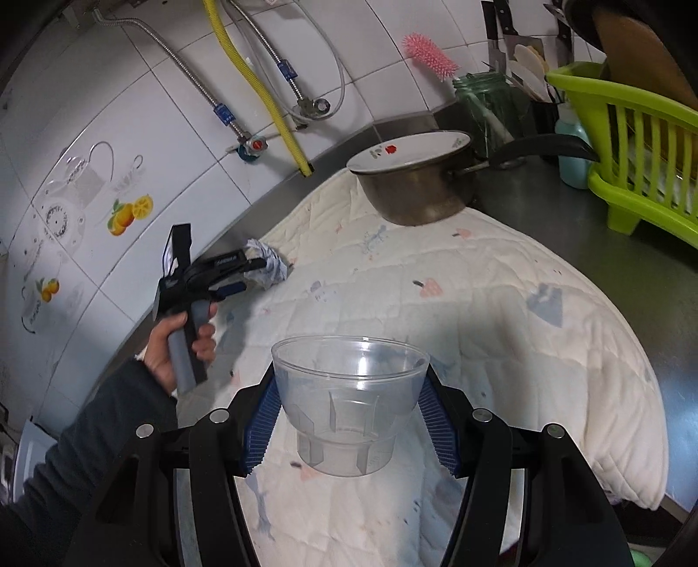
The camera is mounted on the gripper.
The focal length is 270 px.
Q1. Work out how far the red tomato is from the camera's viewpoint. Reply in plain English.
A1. No red tomato in view, so I can't say.

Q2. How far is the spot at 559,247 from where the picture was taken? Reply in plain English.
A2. I'd say 0.223 metres.

